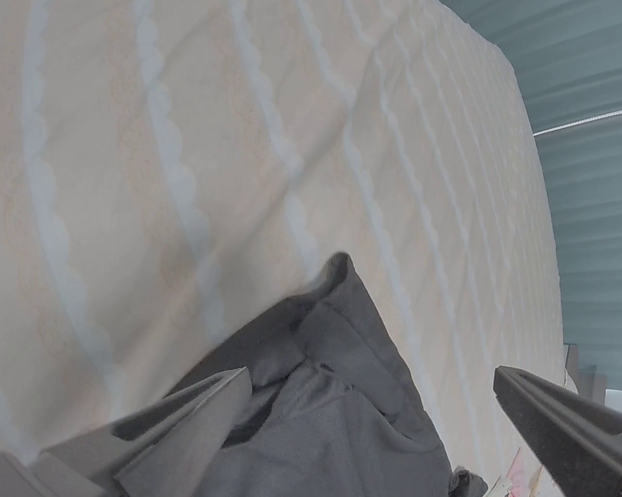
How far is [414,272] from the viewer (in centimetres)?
25.9

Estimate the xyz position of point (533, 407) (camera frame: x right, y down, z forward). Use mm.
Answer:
(59, 46, 50)

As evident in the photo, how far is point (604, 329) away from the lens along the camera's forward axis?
914mm

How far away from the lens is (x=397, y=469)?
21.9 centimetres

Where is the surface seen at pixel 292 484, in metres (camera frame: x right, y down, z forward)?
(-0.022, 0.172, 0.160)

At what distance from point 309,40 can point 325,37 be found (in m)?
0.024

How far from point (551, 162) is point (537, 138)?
0.469 feet

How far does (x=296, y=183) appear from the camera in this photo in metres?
0.194

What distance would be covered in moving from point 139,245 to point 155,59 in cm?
11.9

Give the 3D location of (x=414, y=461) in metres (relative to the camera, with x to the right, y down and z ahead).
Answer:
(0.101, 0.237, 0.230)

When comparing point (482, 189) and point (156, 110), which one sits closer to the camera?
point (156, 110)

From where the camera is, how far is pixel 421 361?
0.257m

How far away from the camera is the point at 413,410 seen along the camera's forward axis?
0.233 metres

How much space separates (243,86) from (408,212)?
0.629 feet

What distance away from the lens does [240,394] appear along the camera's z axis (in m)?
0.094

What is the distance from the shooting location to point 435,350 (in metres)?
0.273

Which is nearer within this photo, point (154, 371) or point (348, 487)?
point (154, 371)

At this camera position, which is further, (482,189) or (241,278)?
(482,189)

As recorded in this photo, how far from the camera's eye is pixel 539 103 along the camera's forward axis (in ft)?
2.848

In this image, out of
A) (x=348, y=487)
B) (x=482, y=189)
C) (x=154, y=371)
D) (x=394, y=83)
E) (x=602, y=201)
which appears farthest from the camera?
(x=602, y=201)

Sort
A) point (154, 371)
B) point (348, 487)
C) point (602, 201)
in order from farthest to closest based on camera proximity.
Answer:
point (602, 201)
point (348, 487)
point (154, 371)

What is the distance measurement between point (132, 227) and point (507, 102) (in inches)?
35.27

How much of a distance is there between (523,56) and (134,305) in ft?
5.320
